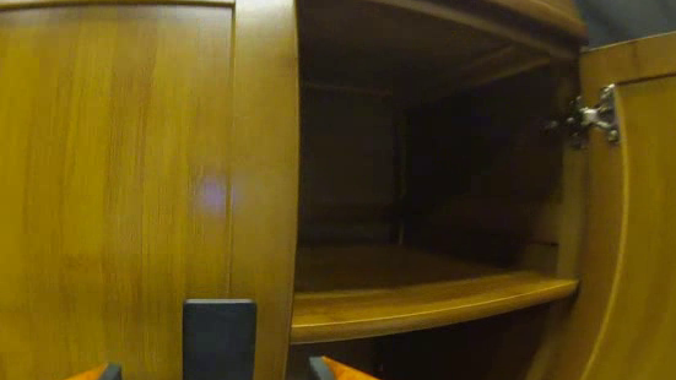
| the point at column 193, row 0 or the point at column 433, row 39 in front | point at column 193, row 0 |
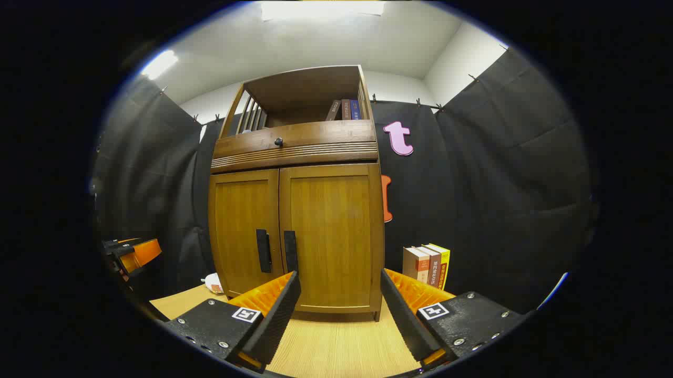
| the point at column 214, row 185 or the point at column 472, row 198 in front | point at column 214, row 185 |
